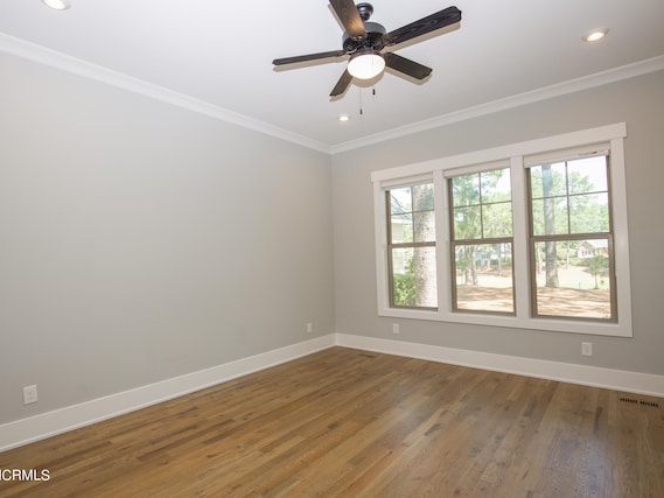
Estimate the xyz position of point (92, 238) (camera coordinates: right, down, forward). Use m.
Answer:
(-1.97, -0.09, 2.94)

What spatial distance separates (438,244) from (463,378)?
1539mm

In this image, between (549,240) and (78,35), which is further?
(549,240)

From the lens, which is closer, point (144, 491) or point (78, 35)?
point (144, 491)

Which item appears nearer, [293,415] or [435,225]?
[293,415]

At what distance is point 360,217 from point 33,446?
4.08m

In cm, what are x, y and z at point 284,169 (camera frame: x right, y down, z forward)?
(-62, -102, 469)

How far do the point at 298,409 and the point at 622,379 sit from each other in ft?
9.68

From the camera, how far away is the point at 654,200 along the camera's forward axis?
3.32m

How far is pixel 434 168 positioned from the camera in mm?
4495

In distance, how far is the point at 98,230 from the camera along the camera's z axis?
2.98m

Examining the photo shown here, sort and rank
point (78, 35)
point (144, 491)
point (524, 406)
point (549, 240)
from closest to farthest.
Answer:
point (144, 491) < point (78, 35) < point (524, 406) < point (549, 240)

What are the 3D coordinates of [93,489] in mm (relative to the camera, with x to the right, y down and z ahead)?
(-1356, 1367, 2038)

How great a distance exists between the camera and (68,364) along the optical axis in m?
2.77

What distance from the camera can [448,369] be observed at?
13.7 feet

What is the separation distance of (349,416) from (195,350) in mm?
1673

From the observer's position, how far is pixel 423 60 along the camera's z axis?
3091mm

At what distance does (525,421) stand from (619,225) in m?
2.00

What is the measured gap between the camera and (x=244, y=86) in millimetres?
3422

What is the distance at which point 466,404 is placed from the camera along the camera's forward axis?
3.20 meters

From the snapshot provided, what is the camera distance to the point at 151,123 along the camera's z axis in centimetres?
337

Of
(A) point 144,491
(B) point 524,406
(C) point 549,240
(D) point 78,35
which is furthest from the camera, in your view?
(C) point 549,240

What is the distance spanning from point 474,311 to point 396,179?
1908 mm
